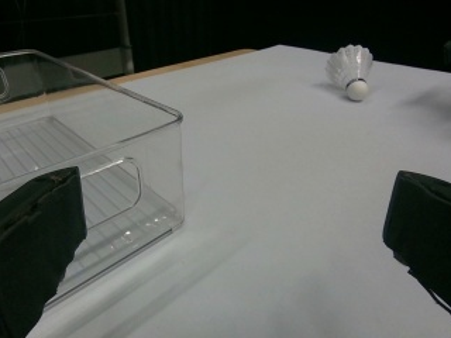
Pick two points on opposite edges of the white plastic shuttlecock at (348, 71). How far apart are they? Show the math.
True span ≈ 6.0 cm
Opposite edges: (325, 68), (367, 74)
Apparent span = sqrt((367 - 325)^2 + (74 - 68)^2) = 42 px
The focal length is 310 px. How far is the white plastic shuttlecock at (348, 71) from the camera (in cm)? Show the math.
Depth = focal length * true span / apparent span = 310 * 6.0 / 42 = 44.3 cm
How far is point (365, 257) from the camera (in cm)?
18.6
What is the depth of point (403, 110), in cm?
38.0
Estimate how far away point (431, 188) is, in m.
0.073
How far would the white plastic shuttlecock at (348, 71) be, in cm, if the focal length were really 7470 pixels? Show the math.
Depth = focal length * true span / apparent span = 7470 * 6.0 / 42 = 1067.1 cm
